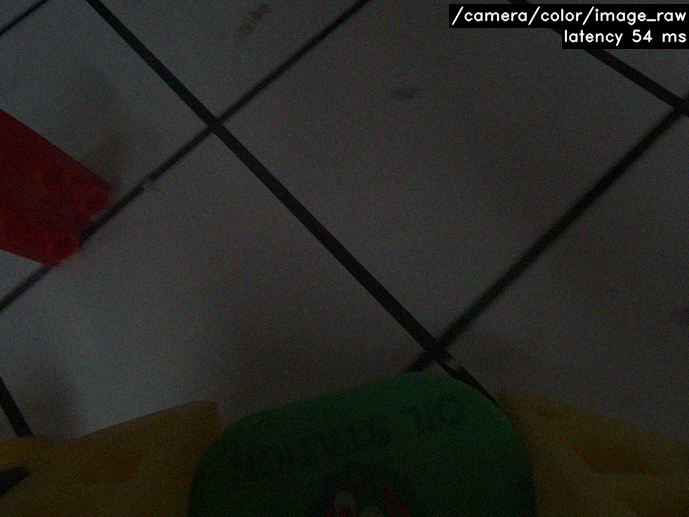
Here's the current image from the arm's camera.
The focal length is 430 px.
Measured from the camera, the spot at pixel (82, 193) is 12.6 cm away.
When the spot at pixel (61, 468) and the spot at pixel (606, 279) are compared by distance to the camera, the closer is the spot at pixel (61, 468).
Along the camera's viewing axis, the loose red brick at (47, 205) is 11.9 cm out.
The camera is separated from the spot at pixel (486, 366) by 10.9 cm.
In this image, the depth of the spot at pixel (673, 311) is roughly 10.6 cm.
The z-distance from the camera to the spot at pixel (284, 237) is 12.6 cm.
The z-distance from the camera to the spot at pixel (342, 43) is 14.4 cm.
